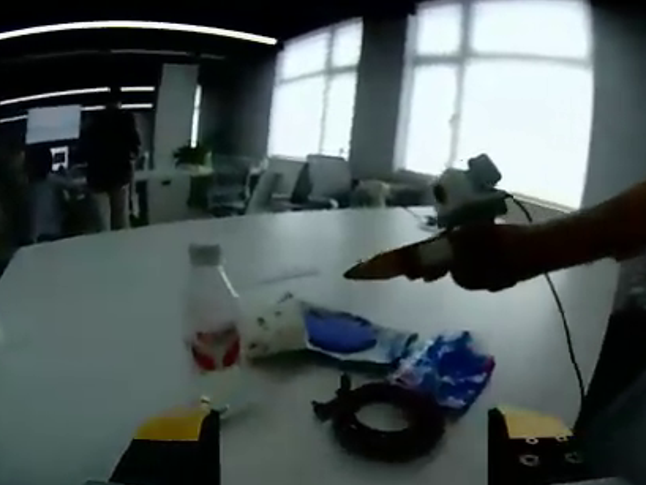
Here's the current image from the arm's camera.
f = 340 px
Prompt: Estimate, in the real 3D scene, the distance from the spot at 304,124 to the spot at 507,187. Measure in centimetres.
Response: about 270.0 cm

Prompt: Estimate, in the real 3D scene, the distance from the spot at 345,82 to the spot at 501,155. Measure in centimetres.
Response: about 200.9 cm

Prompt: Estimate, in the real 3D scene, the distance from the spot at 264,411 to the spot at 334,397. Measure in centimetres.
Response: about 8.0 cm

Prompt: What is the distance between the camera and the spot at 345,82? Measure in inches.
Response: about 138.4 in

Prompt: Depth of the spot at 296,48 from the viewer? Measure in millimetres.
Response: about 4099 mm

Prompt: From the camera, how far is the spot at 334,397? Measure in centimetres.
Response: about 34.2 cm

